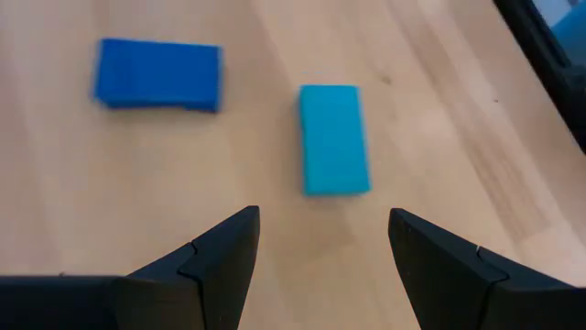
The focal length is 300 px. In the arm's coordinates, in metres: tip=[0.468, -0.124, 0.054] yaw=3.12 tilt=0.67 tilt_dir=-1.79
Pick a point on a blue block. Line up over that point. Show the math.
Blue block: pixel (334, 149)
Spot straight below the gripper: (299, 233)
Gap right in the picture ≈ 0.017 m
Gap up in the picture ≈ 0.042 m
Picture right, in the arm's axes = (cos(yaw), sin(yaw)) = (cos(3.12), sin(3.12)) = (-1.000, 0.022)
Picture up, in the arm's axes = (-sin(yaw), cos(yaw)) = (-0.022, -1.000)
Move = gap right * picture right + gap up * picture up = 0.017 * (-1.000, 0.022) + 0.042 * (-0.022, -1.000) = (-0.018, -0.042) m
Goal = tip + move = (0.468, -0.124) + (-0.018, -0.042) = (0.450, -0.166) m
Distance to move = sqrt((-0.018)^2 + (-0.042)^2) = 0.046 m
Lined up before the move (within 0.02 m)? 0.046 >= 0.02, so no
